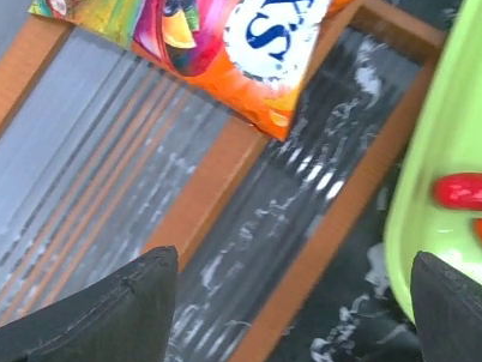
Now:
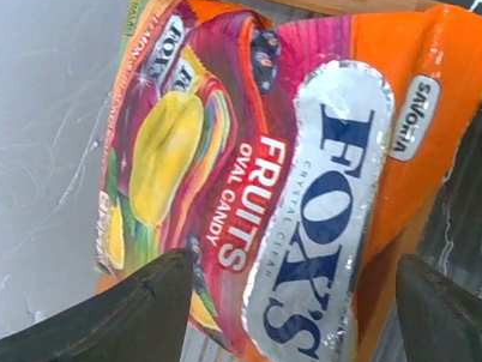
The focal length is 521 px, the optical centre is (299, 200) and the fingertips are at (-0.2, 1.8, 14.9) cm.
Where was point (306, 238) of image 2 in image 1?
out of view
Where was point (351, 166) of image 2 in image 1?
out of view
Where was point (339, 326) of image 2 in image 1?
[307, 39]
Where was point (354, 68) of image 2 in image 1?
out of view
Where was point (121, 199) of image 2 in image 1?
out of view
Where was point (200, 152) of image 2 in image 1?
out of view
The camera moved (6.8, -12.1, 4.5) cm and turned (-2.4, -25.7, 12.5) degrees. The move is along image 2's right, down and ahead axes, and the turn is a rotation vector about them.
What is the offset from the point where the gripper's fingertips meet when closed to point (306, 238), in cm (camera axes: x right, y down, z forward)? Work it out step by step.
Match in image 1: out of view, so can't triangulate
Depth ≈ 15.2 cm
Right of the camera = (x − centre x) × depth / focal length = (306 − 299) × 15.2 / 521 = 0.2 cm
Down from the camera = (y − centre y) × depth / focal length = (238 − 200) × 15.2 / 521 = 1.1 cm
Offset = (right, down, depth) − fingertips = (0.2, 1.1, 15.2) − (-0.2, 1.8, 14.9) = (0.4, -0.7, 0.3) cm
Between the fingers? maybe
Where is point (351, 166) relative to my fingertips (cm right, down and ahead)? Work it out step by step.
Match in image 1: out of view, so can't triangulate
Depth ≈ 14.3 cm
Right of the camera = (x − centre x) × depth / focal length = (351 − 299) × 14.3 / 521 = 1.4 cm
Down from the camera = (y − centre y) × depth / focal length = (166 − 200) × 14.3 / 521 = -0.9 cm
Offset = (right, down, depth) − fingertips = (1.4, -0.9, 14.3) − (-0.2, 1.8, 14.9) = (1.6, -2.7, -0.6) cm
Between the fingers? no
